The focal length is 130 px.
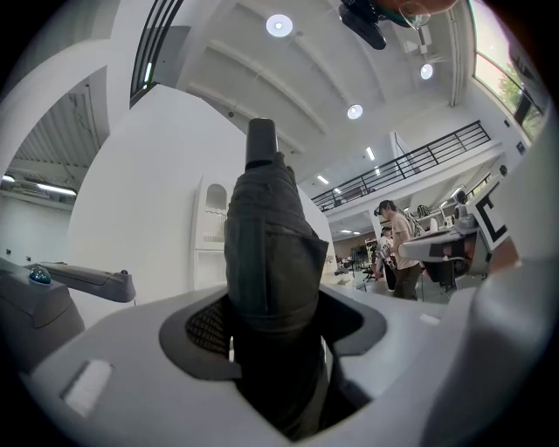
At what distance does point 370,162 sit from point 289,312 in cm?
723.6

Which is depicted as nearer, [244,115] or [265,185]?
[265,185]

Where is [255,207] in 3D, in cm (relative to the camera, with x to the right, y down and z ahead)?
(-1.1, -0.8, 7.2)

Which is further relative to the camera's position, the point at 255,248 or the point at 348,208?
the point at 348,208

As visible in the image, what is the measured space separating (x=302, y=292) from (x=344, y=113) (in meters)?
6.326

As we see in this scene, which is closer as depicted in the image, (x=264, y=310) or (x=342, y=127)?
(x=264, y=310)

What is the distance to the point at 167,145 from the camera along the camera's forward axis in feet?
3.453

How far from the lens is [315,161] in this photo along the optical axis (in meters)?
5.942

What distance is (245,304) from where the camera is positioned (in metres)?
0.072

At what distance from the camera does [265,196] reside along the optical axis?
0.076 metres

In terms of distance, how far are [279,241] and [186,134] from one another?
6.272 ft

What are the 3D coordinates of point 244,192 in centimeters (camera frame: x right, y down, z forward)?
(-1.9, -1.7, 7.5)

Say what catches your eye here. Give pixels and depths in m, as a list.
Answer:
- umbrella (271, 254): 0.071 m

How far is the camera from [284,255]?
7.4 centimetres

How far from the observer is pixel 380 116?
3496 millimetres

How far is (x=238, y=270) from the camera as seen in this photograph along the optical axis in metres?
0.073

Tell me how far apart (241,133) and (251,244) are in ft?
8.178

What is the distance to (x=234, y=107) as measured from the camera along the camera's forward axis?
11.820 ft
